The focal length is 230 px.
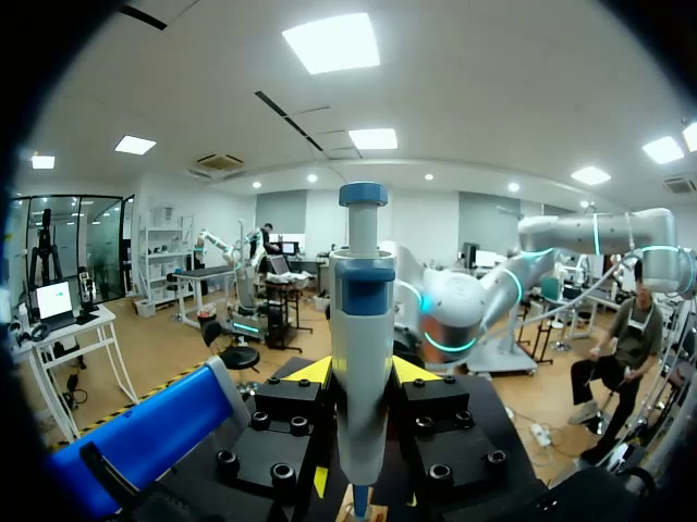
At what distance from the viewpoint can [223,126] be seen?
6.660ft

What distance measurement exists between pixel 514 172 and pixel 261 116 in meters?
3.931

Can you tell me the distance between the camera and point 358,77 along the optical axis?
147.0cm

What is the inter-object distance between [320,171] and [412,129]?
2.057 meters

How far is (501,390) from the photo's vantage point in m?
1.545

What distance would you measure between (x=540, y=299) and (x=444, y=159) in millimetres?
2608

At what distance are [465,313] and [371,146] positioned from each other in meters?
3.232

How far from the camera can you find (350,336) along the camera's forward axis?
8.3 cm

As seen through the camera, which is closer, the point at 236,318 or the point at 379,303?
the point at 379,303

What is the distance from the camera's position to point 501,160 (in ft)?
9.311

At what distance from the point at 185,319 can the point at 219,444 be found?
3288 mm

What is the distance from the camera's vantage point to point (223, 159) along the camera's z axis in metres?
3.055

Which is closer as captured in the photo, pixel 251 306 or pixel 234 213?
pixel 251 306

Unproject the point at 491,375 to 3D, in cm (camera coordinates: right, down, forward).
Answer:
(127.5, 100.2, 181.6)

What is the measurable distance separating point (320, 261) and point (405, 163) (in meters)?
2.498

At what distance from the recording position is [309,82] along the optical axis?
4.906ft

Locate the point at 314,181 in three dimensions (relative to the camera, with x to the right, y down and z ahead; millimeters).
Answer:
(-980, -1968, 4645)

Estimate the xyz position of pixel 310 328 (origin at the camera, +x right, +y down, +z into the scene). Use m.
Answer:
(-0.653, 0.759, 2.990)

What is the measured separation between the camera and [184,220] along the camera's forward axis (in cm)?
370.4

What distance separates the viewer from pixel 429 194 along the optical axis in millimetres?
4951

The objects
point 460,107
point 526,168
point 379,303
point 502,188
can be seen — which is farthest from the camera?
point 502,188

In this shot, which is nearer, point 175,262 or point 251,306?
point 251,306

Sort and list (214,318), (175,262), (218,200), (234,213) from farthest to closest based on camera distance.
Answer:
(234,213) > (218,200) > (175,262) > (214,318)
